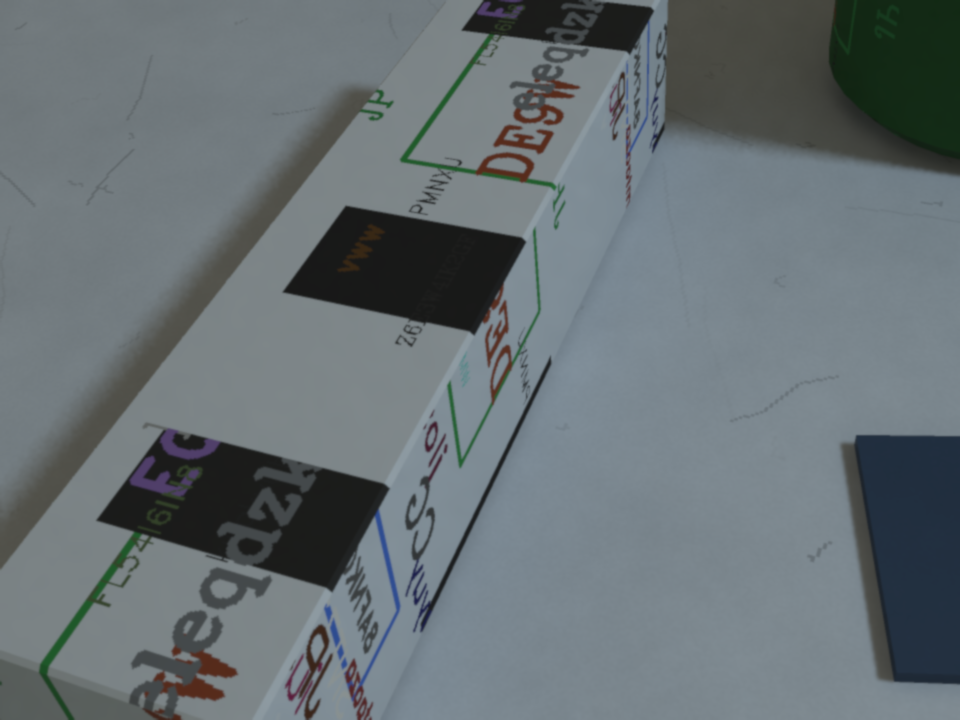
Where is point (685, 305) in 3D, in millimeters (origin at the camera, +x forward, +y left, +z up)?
(255, -43, 11)

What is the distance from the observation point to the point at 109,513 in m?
0.18

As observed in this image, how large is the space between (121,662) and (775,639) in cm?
10.2

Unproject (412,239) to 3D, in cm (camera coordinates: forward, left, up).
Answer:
(21.5, 1.2, 2.1)

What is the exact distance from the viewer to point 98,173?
0.31 meters

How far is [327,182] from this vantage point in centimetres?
22.9

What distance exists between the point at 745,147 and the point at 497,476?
0.378 feet

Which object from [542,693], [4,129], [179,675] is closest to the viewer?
[179,675]

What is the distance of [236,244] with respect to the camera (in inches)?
11.11

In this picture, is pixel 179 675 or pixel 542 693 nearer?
pixel 179 675

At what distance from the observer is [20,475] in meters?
0.24

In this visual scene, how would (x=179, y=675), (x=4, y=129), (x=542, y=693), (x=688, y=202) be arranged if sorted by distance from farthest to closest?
(x=4, y=129), (x=688, y=202), (x=542, y=693), (x=179, y=675)

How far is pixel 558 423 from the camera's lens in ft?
0.77

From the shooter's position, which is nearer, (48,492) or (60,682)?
(60,682)

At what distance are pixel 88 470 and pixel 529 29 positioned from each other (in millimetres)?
137

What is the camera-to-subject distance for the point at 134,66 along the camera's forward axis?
344 millimetres

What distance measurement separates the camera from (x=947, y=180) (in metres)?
0.28

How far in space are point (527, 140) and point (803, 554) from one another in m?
0.09

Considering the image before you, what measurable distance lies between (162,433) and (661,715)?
0.09 meters

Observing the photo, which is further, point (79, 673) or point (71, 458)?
point (71, 458)

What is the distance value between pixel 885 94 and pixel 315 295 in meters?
0.15

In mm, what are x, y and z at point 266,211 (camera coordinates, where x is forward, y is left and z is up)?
(290, 51, 35)

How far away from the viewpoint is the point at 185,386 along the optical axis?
193mm
